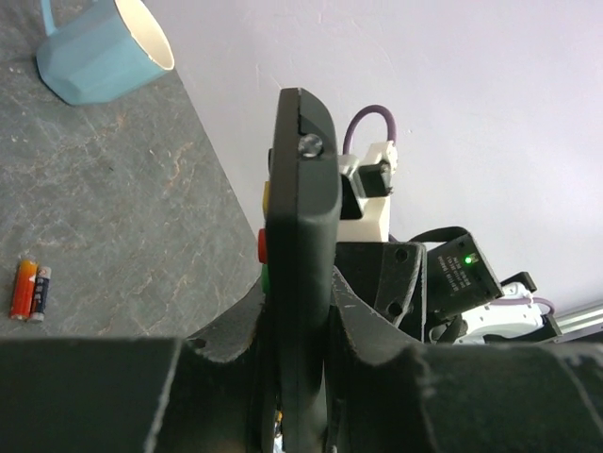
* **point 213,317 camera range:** 19.3 inches
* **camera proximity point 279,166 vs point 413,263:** point 279,166
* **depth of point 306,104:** 3.6 inches
